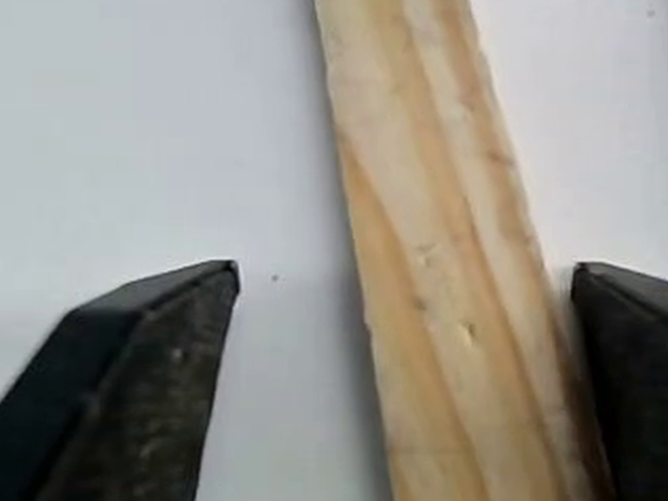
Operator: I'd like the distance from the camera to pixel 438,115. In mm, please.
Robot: Pixel 438,115 sits about 98 mm away.
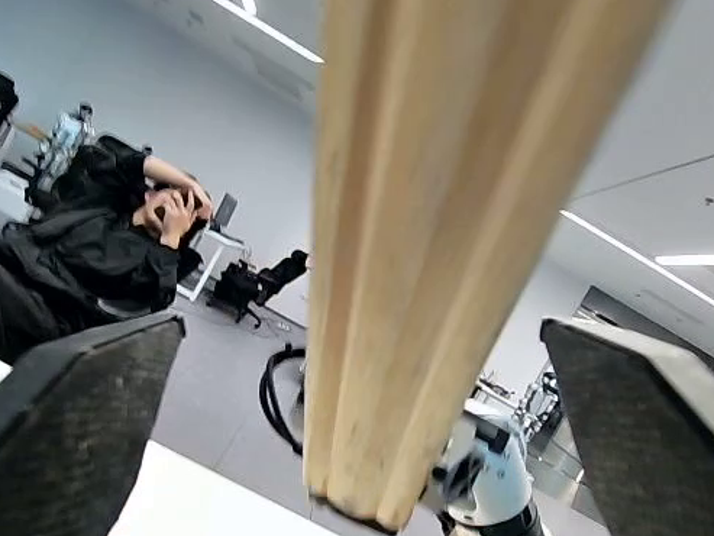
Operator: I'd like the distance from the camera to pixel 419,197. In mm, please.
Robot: Pixel 419,197 sits about 85 mm away.
